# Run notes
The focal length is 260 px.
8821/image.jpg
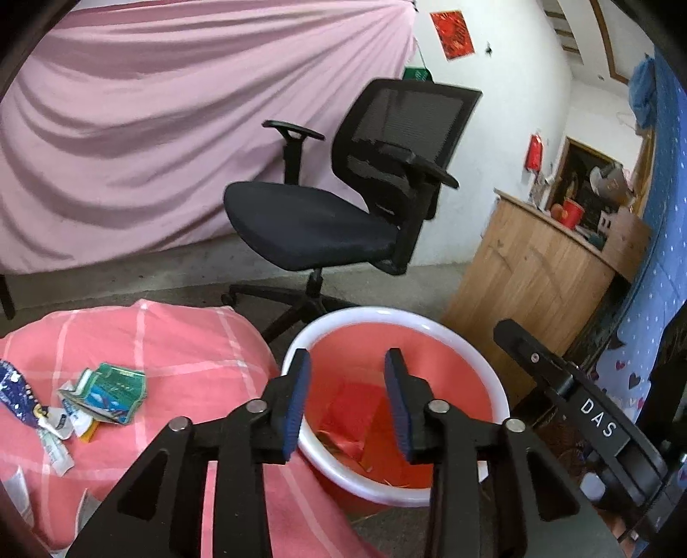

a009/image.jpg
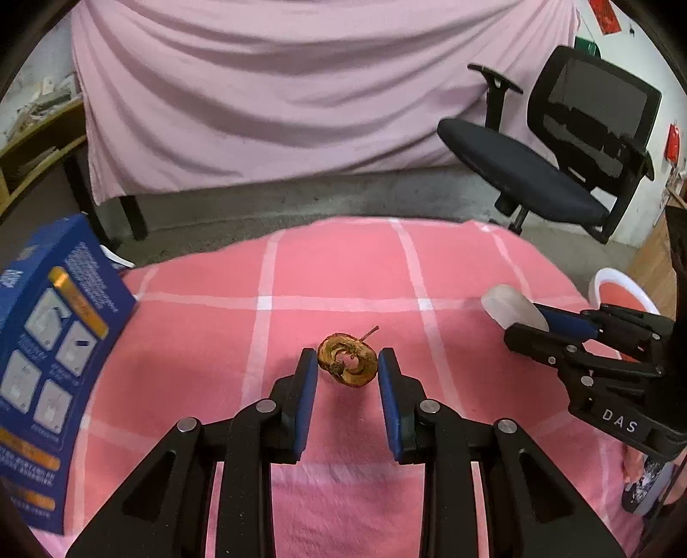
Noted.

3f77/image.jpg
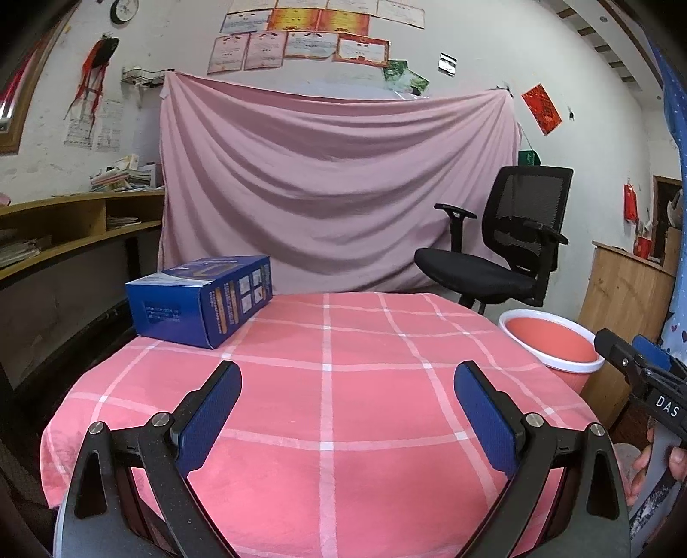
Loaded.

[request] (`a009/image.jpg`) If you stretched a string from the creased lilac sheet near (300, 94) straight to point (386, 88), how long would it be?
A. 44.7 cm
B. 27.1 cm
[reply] B.
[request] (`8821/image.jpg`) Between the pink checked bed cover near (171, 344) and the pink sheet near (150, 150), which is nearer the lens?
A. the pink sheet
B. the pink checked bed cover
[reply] B.
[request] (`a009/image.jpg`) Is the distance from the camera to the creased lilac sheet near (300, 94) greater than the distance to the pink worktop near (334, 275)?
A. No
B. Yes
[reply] B.
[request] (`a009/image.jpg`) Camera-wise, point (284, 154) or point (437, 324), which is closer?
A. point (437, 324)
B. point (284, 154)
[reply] A.
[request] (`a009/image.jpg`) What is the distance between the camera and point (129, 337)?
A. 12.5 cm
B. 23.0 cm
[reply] A.
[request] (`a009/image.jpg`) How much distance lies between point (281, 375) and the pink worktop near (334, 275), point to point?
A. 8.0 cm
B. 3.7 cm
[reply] A.
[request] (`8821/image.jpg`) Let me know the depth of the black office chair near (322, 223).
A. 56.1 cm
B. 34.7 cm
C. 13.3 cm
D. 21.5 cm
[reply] A.
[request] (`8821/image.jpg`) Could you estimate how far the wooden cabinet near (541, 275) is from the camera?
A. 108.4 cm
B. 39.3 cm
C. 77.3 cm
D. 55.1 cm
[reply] D.
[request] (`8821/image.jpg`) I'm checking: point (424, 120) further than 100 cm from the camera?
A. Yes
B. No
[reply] B.
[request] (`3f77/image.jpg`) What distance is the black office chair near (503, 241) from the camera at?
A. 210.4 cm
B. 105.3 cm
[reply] B.
